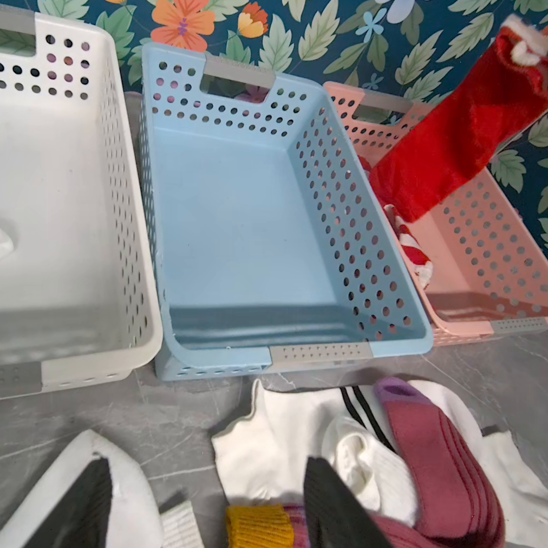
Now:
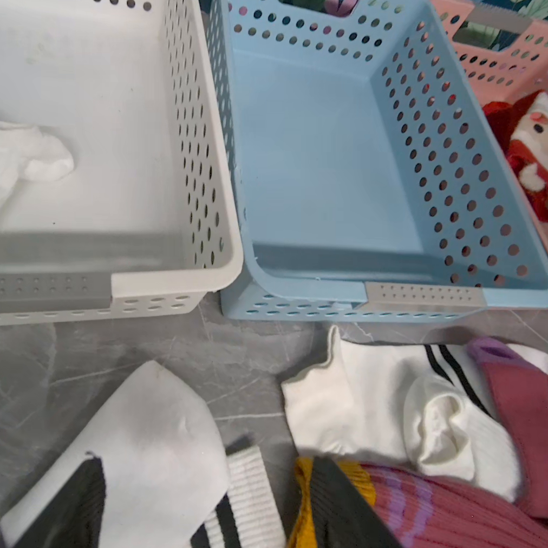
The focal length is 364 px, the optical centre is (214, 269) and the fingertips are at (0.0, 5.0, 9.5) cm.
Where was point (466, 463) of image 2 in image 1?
[372, 495]
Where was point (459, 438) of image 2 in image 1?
[366, 472]
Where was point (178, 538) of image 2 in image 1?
out of view
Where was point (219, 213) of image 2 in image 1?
[143, 294]
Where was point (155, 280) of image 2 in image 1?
[84, 363]
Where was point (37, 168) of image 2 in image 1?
out of view
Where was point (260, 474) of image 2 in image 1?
[191, 527]
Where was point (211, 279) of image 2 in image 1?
[136, 356]
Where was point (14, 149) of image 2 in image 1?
out of view
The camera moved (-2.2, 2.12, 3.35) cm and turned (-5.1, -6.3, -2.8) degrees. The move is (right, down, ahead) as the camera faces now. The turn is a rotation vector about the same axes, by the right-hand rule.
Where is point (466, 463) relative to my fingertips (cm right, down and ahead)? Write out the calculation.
Match in image 1: (372, 495)
Lens distortion: small
With the camera's turn undone = (372, 495) rotated by (5.1, 6.3, 2.8) degrees = (402, 471)
Disparity in x = 402 - 466 = -64 px
Pixels from centre = 402 - 214 = 188 px
Depth = (focal length · move right - pixels from centre · move ahead) / disparity = (364 · (-2.2) - 188 · 3.35) / (-64) = (-800.8 - 629.8) / (-64) = -1430.6 / (-64) = 22.4 cm
Right of the camera ≈ 15.6 cm
Down from the camera ≈ 11.1 cm
Offset = (right, down, depth) - fingertips = (15.6, 11.1, 22.4) - (0.0, 5.0, 9.5) = (15.6, 6.1, 12.9) cm
Between the fingers? no
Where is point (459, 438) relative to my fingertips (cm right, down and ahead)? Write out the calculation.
Match in image 1: (366, 472)
Lens distortion: small
With the camera's turn undone = (366, 472) rotated by (5.1, 6.3, 2.8) degrees = (397, 448)
Disparity in x = 397 - 459 = -62 px
Pixels from centre = 397 - 214 = 183 px
Depth = (focal length · move right - pixels from centre · move ahead) / disparity = (364 · (-2.2) - 183 · 3.35) / (-62) = (-800.8 - 613.05) / (-62) = -1413.85 / (-62) = 22.8 cm
Right of the camera ≈ 15.5 cm
Down from the camera ≈ 9.9 cm
Offset = (right, down, depth) - fingertips = (15.5, 9.9, 22.8) - (0.0, 5.0, 9.5) = (15.5, 4.9, 13.3) cm
Between the fingers? no
